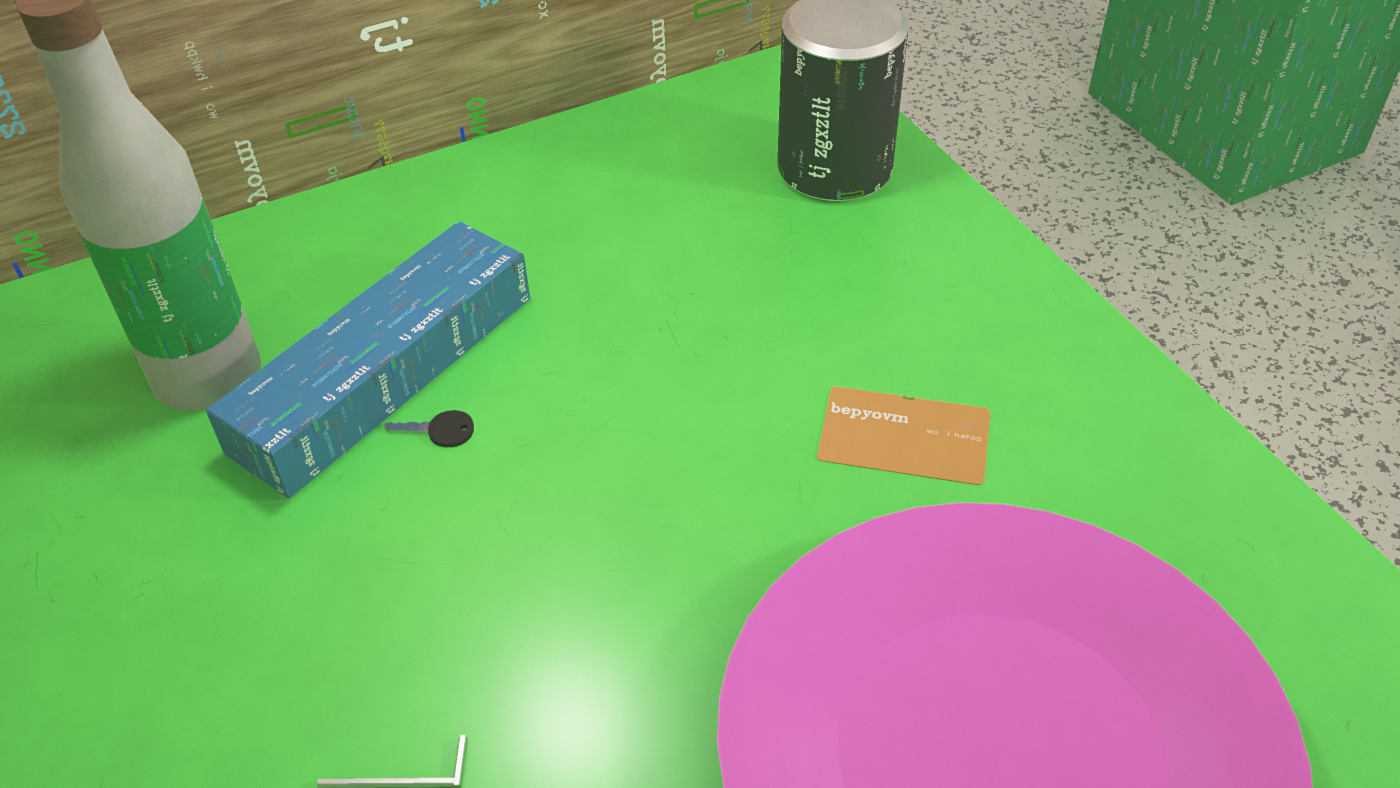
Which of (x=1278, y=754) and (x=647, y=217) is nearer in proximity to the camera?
(x=1278, y=754)

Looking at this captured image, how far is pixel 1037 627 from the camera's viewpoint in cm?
61.4

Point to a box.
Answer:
[369,358]

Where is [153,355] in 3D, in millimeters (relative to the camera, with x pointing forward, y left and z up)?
(692, 284, 20)

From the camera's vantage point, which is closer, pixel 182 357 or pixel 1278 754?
pixel 1278 754

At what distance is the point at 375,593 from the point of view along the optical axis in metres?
0.637

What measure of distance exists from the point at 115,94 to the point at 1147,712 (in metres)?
0.537

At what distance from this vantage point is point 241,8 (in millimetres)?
754

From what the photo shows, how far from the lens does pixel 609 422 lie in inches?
27.98

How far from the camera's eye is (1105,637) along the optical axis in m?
0.606

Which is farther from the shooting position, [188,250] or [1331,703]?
[188,250]

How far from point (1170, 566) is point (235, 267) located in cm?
55.4

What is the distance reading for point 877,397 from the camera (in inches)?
28.30

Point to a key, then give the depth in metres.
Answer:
[440, 428], 0.705 metres

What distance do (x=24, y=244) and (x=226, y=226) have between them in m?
0.114

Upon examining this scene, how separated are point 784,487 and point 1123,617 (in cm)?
17.5

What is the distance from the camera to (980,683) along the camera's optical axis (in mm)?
594

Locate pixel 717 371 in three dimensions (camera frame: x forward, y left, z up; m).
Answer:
(0.735, -0.010, 0.012)

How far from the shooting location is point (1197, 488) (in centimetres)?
67.4
